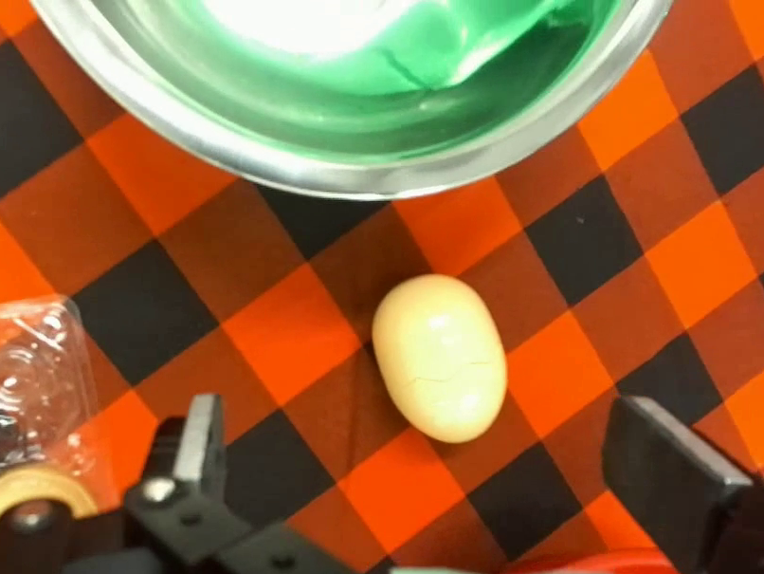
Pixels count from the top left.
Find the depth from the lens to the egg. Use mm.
236
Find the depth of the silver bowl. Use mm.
189
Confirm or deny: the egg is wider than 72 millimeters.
no
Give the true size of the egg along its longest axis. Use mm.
61
